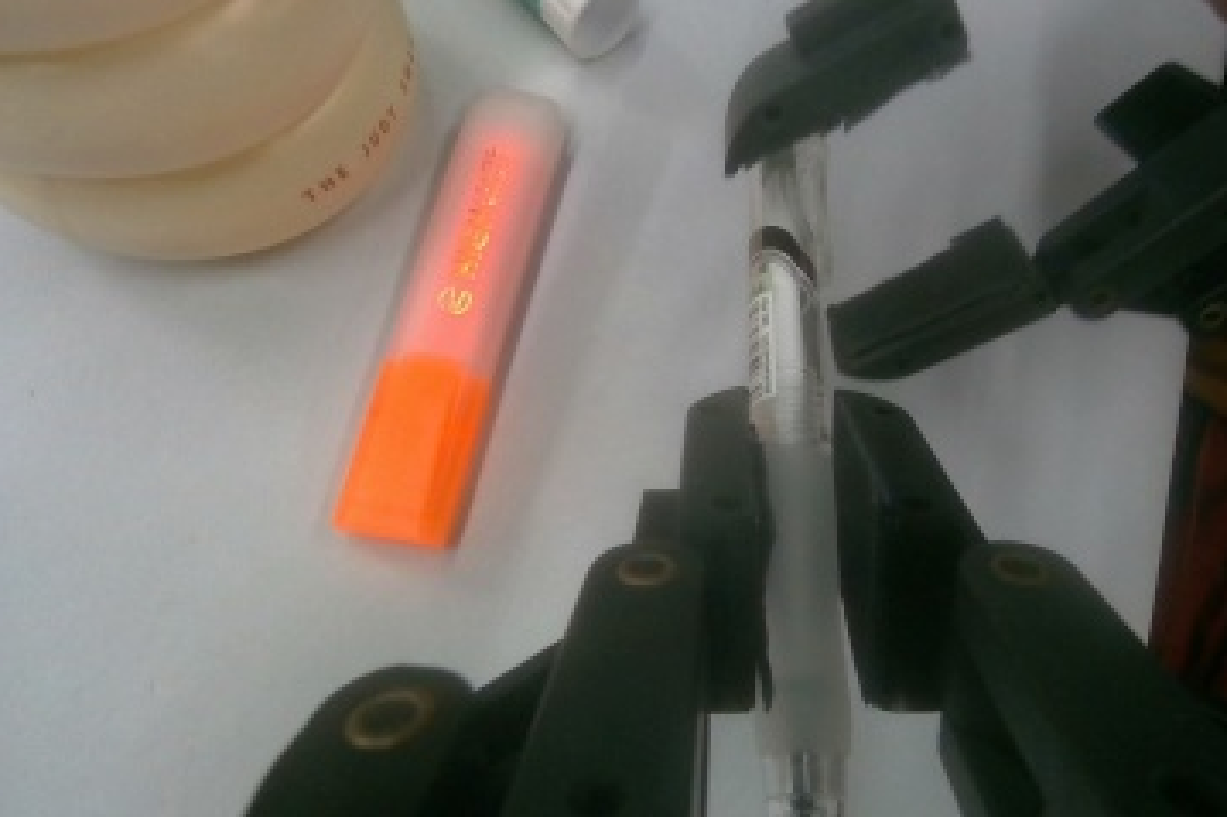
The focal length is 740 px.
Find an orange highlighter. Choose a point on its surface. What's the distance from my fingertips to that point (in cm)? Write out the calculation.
Where the fingertips would meet: at (788, 449), depth ~ 11.2 cm
Orange highlighter: at (435, 387), depth ~ 16.6 cm
Ahead = object depth - fingertip depth = 16.6 - 11.2 = 5.4 cm
Right of the fingertips ~ -7.4 cm
Down from the fingertips ~ -1.1 cm
Straight-line distance = sqrt(ahead**2 + right**2 + down**2) = sqrt(5.4**2 + (-7.4)**2 + (-1.1)**2) = 9.2 cm
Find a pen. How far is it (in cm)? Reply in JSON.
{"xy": [804, 722], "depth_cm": 8.4}
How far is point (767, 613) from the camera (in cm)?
8.5
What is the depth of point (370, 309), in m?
0.183
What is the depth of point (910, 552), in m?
0.072
